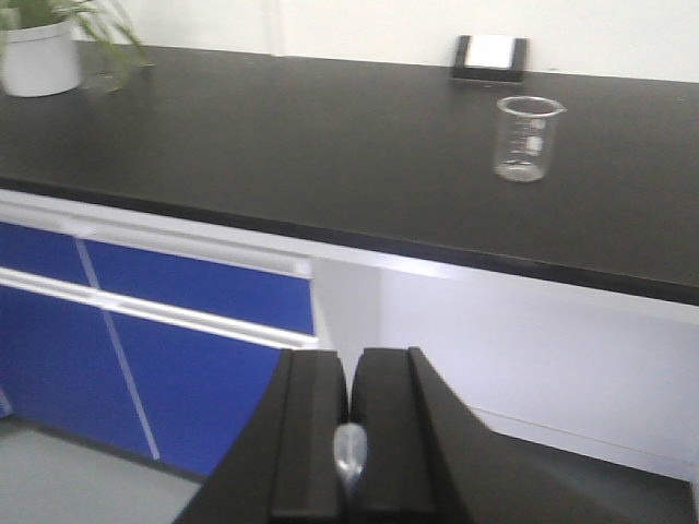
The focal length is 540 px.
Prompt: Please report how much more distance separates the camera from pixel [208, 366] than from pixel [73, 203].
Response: 14.5 centimetres.

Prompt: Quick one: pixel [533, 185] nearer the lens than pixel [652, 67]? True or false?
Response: True.

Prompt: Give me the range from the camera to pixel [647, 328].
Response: 103.7 centimetres.

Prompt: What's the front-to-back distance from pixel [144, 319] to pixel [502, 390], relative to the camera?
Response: 36.9 centimetres.

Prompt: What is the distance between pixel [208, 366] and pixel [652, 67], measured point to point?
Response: 101.1 centimetres.

